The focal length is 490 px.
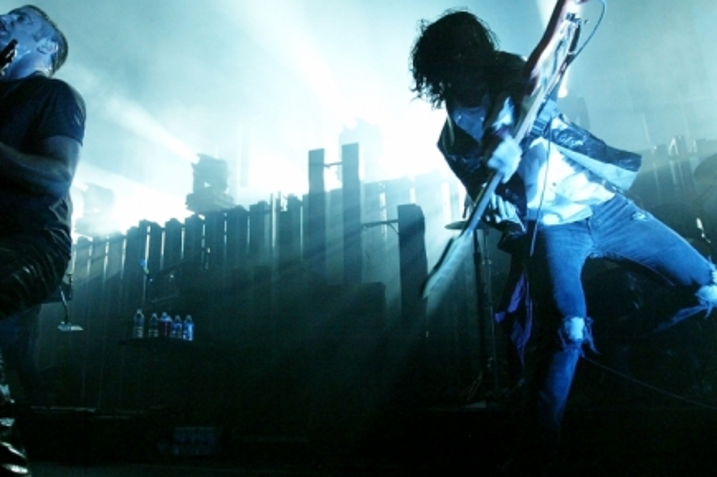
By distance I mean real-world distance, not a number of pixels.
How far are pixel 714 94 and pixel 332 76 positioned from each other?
7.22 m

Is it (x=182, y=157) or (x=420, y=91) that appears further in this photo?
(x=182, y=157)

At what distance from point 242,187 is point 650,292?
12853 mm

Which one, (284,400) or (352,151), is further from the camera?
(352,151)

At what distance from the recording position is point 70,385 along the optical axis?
10.0 meters

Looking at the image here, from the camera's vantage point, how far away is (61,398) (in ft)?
32.5

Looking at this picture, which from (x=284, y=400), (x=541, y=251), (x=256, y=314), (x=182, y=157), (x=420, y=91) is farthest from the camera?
(x=182, y=157)

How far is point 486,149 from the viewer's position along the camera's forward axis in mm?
2125

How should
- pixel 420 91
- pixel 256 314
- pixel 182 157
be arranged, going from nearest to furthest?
pixel 420 91 → pixel 256 314 → pixel 182 157

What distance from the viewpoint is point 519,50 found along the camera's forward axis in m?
8.52

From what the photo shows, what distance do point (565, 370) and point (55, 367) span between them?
11.1 m

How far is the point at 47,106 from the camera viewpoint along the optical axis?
6.18 ft

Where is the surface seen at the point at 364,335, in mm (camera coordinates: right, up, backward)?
(37, -939, -4791)

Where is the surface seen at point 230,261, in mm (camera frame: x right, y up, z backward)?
(-2946, -525, -11000)

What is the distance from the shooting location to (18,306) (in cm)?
167

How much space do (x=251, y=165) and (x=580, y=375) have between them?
12.7m

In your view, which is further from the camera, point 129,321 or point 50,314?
point 50,314

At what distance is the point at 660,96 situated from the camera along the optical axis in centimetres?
993

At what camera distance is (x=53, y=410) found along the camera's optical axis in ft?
15.3

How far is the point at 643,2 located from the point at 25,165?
32.3ft

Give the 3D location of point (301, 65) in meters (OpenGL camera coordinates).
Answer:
(-1.34, 3.99, -11.26)

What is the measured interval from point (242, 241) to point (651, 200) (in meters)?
7.81

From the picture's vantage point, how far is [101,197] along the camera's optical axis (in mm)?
13231
